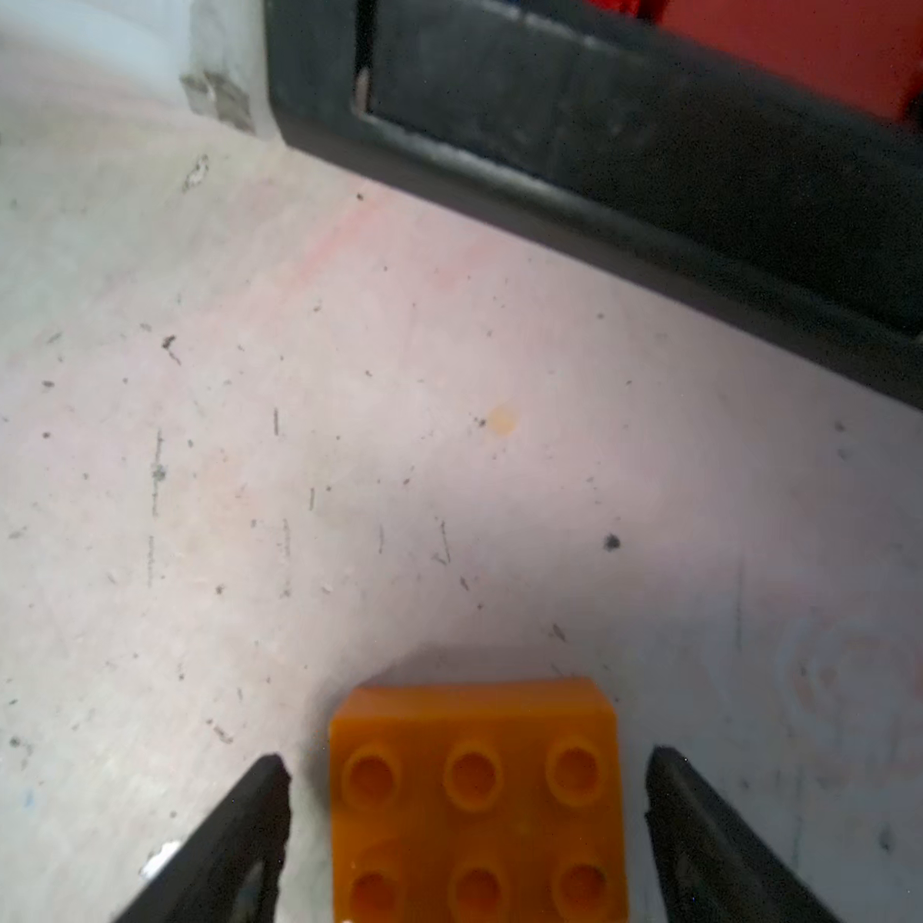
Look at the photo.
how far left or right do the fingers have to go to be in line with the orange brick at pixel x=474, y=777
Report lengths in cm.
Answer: right: 0.3
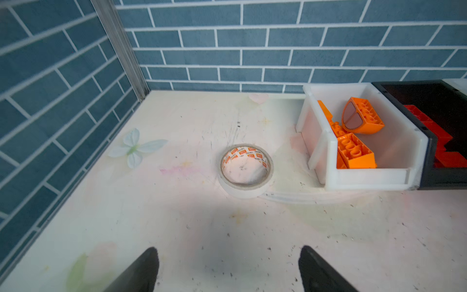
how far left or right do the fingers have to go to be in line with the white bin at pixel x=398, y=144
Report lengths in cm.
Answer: right: 25.1
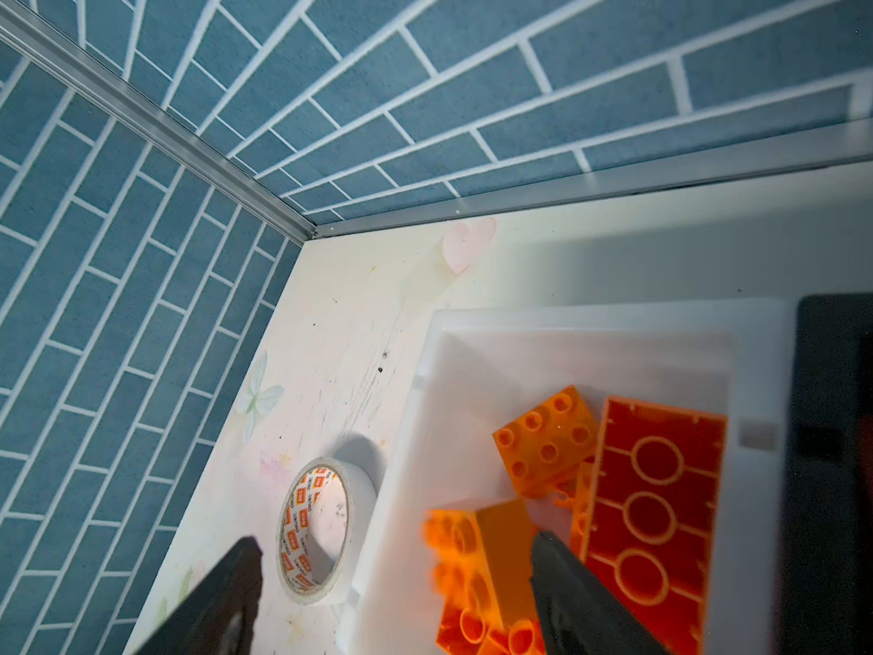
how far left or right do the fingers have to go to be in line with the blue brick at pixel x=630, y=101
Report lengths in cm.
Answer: right: 13.7
